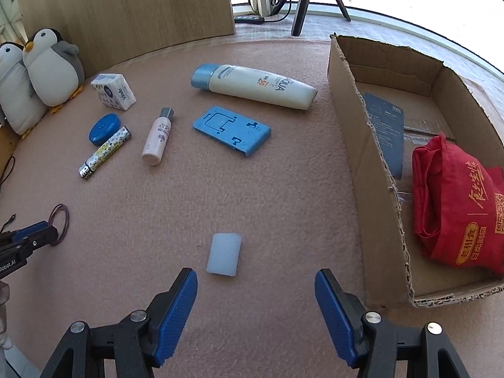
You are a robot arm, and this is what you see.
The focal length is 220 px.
Q1. In pixel coordinates, is x of the sunscreen tube minus x of the small bottle near x=157, y=136 negative or positive?
A) negative
B) positive
A1. B

Q2. If the camera wanted to lean toward the cardboard box near x=366, y=165, which way would it lean, right or left?
A) right
B) left
A2. A

Q3. To bring the lighter into the middle of the view after focusing on the sunscreen tube, should I tell the operator to pan right or left?
A) right
B) left
A3. B

Q4. In photo terms, if a rope tied to the tissue pack is pulled rightwards, does the tissue pack move away from the centre or toward the centre?
A) away from the centre
B) toward the centre
A4. B

Q5. To put the white block near x=224, y=253 on the opposite side of the tissue pack in the camera's view, should it be moved left or right?
A) right
B) left
A5. B

